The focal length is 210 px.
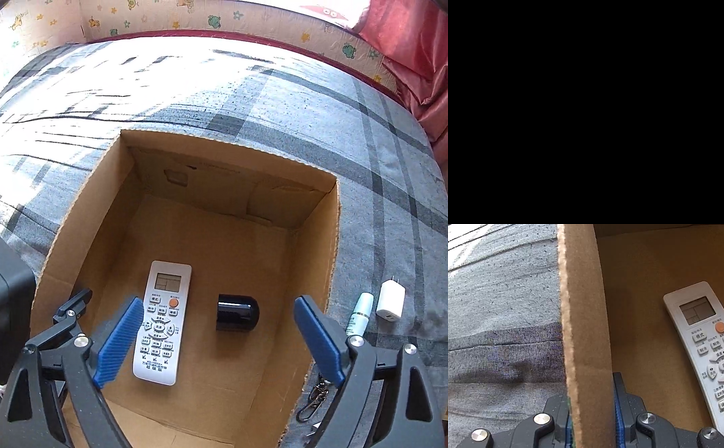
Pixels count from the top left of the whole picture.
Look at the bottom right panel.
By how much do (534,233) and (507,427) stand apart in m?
0.22

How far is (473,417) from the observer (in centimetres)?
17.3

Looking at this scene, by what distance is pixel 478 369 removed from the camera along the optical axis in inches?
7.34

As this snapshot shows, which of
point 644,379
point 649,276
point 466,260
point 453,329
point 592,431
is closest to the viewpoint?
point 592,431

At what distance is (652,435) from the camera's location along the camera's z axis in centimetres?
7.1

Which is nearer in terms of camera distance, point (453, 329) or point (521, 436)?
point (521, 436)

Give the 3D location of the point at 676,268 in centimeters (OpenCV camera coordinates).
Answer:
(8.6, -6.4, 17.5)

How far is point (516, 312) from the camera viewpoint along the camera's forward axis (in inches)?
7.79

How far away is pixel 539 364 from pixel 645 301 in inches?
4.24

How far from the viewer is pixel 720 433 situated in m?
0.06

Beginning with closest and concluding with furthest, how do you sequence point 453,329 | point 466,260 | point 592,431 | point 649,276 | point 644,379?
point 592,431 → point 644,379 → point 649,276 → point 453,329 → point 466,260

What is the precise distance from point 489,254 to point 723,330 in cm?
27.4

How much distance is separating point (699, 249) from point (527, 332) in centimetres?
19.2

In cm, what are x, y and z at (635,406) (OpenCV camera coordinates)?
(2.3, 3.3, 9.0)

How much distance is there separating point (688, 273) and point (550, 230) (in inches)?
6.49

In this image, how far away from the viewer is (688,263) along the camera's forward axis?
17.3 cm

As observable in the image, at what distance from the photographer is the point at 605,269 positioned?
0.19 m

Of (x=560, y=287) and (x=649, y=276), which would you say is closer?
(x=560, y=287)

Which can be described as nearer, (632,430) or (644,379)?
(632,430)

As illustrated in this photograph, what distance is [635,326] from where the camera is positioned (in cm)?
17.0

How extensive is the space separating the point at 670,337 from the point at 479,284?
21.9cm

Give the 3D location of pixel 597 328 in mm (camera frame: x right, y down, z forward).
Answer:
(5, -3, 89)

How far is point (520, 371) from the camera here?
178mm
